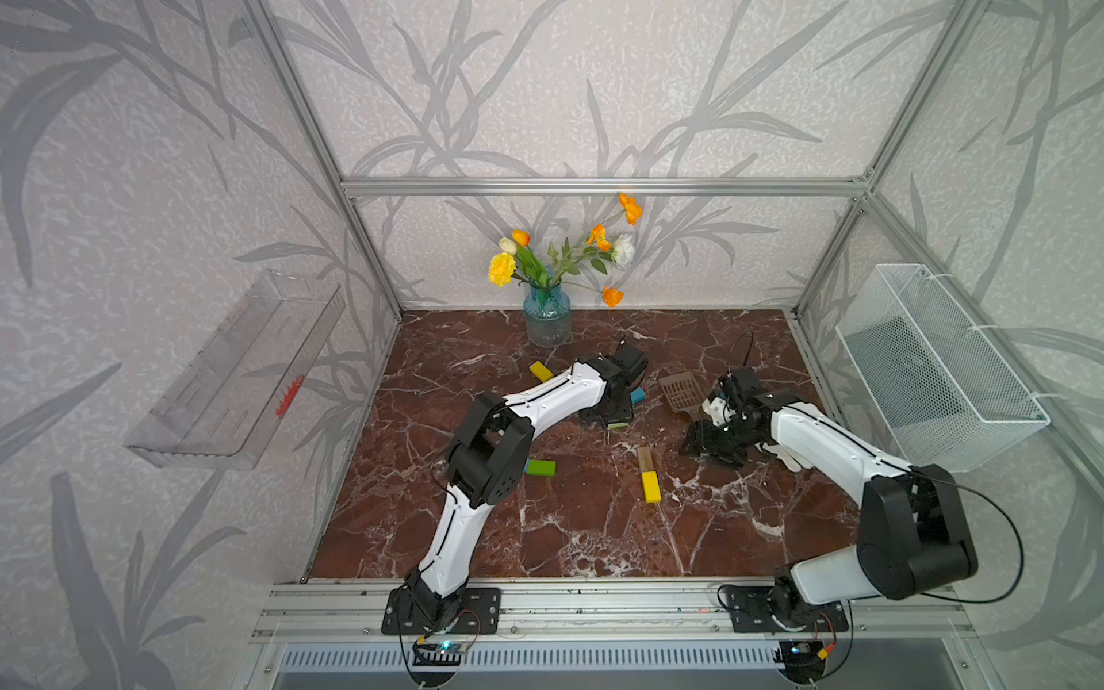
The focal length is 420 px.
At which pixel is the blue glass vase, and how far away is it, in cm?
(547, 311), 105.9 cm
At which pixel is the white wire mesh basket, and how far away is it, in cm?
(965, 415), 60.9 cm
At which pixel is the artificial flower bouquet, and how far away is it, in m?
(512, 263), 0.924 m
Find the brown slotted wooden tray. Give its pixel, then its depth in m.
(684, 394), 1.052 m
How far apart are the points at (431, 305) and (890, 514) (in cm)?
117.6
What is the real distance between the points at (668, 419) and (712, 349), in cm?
26.1
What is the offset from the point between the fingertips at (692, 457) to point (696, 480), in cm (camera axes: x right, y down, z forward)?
2.0, 5.8, 3.8
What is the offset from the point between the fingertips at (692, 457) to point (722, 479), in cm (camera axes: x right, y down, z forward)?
7.5, 5.5, 3.6
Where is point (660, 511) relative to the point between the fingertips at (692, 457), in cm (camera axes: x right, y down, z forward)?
-6.5, 10.9, -0.5
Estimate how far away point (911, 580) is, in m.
0.430
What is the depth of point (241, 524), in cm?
71.5
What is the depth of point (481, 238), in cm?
109.1
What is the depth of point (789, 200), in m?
1.019
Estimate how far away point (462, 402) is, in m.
1.042
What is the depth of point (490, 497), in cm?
54.0
